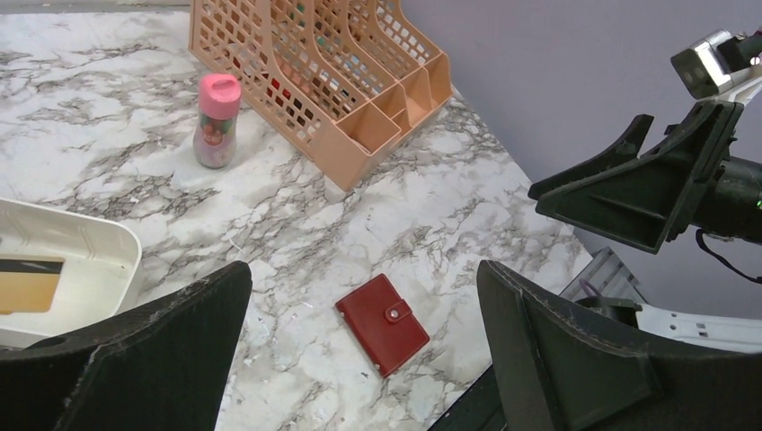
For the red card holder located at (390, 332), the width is 3 inches.
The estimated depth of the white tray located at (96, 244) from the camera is 15 inches.
